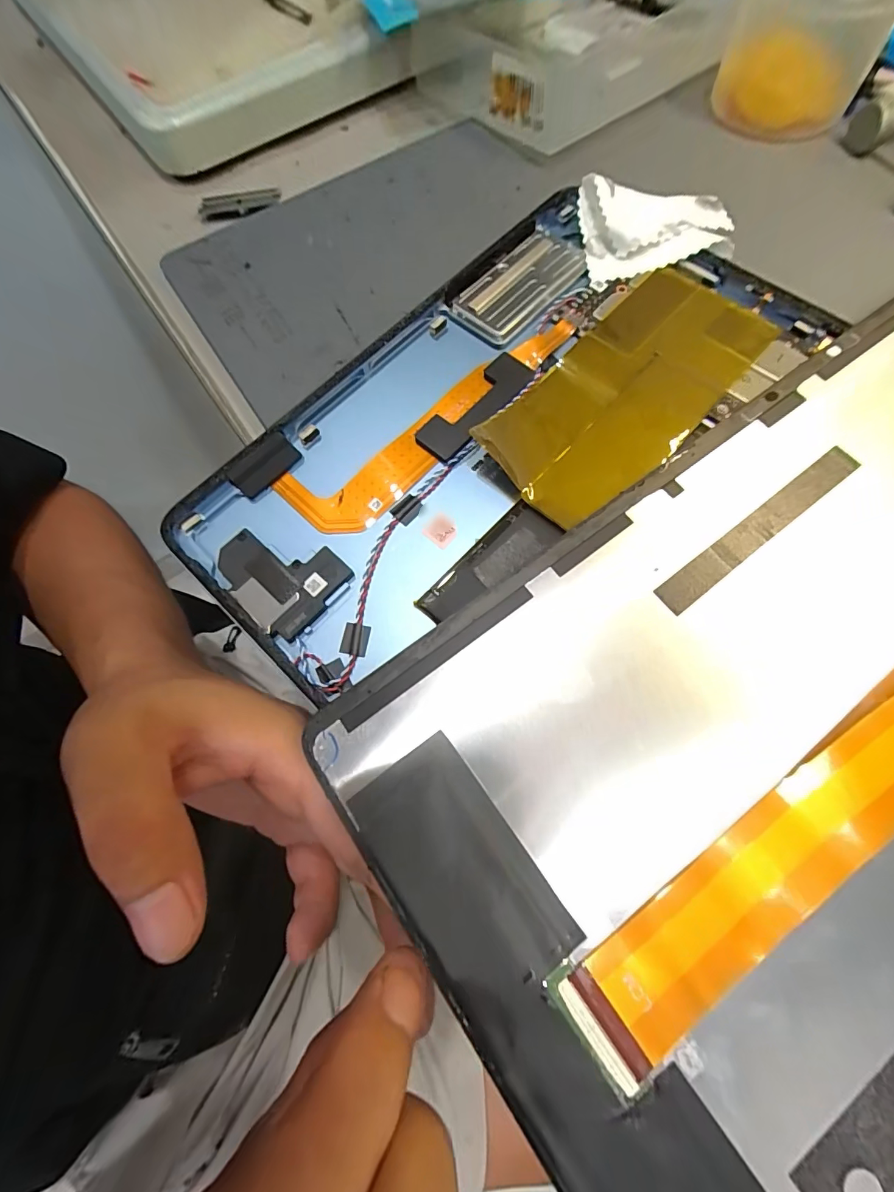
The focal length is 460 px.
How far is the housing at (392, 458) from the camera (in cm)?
16.3
